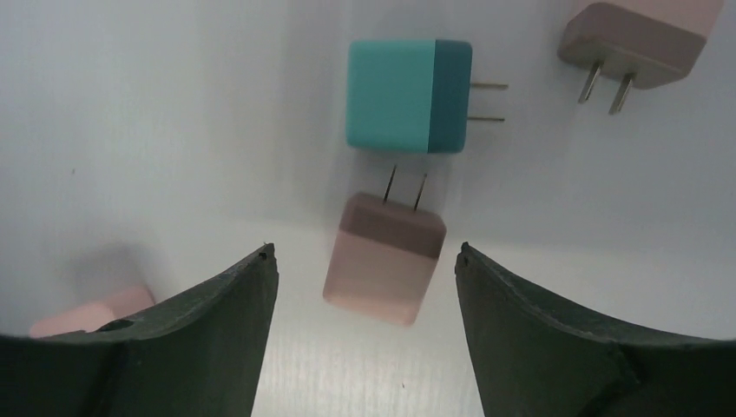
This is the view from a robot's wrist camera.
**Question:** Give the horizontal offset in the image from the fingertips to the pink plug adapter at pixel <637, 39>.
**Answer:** About 3.7 in to the right, I think.

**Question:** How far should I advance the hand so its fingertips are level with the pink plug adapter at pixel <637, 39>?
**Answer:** Something like 1.8 in.

